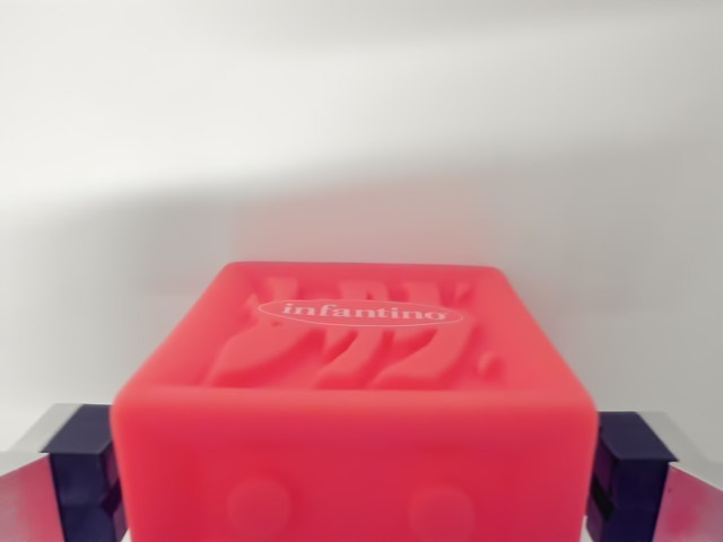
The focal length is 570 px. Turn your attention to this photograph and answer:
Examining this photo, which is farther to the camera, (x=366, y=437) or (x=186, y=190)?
(x=186, y=190)

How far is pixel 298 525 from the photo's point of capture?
2.82 inches

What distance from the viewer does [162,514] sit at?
0.072m

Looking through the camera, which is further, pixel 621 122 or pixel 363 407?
pixel 621 122

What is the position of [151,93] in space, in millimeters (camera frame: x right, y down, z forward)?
(-39, -32, 102)

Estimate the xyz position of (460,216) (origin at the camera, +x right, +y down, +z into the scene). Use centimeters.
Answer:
(1.7, -1.1, 10.9)

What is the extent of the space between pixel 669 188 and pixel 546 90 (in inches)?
1.17

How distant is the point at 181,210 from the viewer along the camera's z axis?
10.9 centimetres

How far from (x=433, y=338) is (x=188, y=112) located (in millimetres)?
60

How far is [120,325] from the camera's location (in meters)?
0.115

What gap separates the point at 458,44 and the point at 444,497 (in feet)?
0.242

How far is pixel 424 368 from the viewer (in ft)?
0.252

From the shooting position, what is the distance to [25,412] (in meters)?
0.121

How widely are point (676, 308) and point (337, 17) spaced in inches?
3.34

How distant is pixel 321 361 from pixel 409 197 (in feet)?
0.134

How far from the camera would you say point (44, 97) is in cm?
10.3

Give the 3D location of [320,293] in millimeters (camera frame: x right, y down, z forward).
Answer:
(-9, 4, 101)

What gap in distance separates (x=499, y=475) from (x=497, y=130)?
0.062 m

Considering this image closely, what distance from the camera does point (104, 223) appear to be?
0.359 feet

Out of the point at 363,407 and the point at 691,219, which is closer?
the point at 363,407

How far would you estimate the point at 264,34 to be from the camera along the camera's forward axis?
0.099 m
